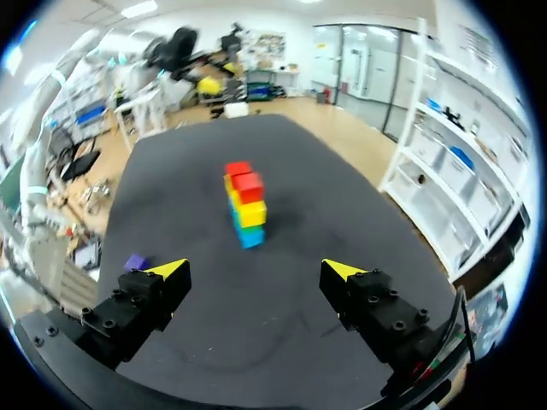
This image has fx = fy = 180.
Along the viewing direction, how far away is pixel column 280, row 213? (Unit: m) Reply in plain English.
Roughly 0.355 m.
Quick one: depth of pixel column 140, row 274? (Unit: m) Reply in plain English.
Approximately 0.069 m.
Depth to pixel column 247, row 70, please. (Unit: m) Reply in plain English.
About 3.166 m.
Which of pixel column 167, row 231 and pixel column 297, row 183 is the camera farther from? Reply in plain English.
Pixel column 297, row 183, it's more distant.
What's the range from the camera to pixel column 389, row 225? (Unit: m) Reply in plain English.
Somewhere near 0.331 m.
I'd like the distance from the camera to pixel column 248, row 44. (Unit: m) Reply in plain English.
About 2.742 m from the camera.
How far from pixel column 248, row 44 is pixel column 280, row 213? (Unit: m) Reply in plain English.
It's about 4.050 m.
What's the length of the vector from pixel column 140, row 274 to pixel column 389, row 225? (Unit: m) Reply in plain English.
0.435 m or so.
